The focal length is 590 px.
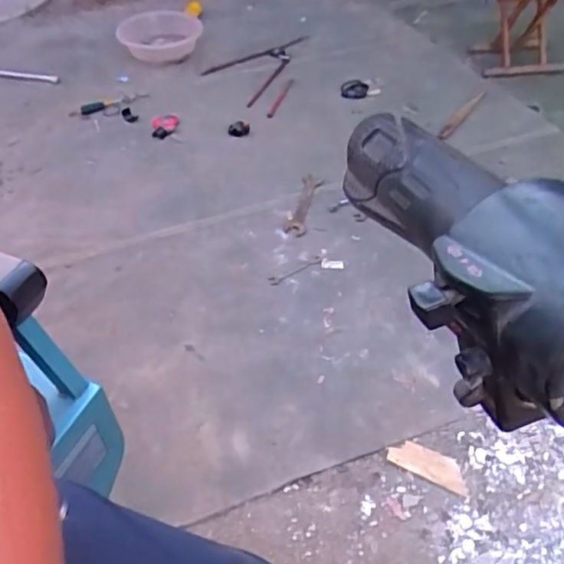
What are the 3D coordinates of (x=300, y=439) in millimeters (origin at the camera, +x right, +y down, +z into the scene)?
(35, 310, 1162)

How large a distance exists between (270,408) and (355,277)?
16.91 inches

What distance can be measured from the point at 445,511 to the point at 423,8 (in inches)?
72.18

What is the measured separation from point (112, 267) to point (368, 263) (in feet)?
2.146

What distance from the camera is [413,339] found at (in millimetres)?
1332

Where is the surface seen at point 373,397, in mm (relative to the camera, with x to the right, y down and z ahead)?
(188, 237, 1214)

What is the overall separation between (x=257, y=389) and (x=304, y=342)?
6.57 inches

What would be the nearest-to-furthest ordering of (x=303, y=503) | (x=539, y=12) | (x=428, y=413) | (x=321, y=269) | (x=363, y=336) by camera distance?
(x=303, y=503) → (x=428, y=413) → (x=363, y=336) → (x=321, y=269) → (x=539, y=12)

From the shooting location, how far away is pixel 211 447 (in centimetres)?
115.7

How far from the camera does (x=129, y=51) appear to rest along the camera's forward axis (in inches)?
89.02

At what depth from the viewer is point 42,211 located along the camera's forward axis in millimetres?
1714

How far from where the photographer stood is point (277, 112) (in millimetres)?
1935

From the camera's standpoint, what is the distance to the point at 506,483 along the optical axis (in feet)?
3.590

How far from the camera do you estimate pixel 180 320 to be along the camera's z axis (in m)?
1.409

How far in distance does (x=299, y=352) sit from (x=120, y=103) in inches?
53.95

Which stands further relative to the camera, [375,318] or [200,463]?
[375,318]

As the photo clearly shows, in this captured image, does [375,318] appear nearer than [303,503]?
No

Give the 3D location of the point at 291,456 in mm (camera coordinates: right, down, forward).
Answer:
(19, 337, 1141)

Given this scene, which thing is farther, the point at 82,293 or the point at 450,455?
the point at 82,293

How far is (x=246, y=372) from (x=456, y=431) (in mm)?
445

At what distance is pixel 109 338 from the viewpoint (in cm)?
139.4

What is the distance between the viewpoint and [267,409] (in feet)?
3.917

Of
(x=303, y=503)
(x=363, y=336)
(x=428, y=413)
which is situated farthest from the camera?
(x=363, y=336)
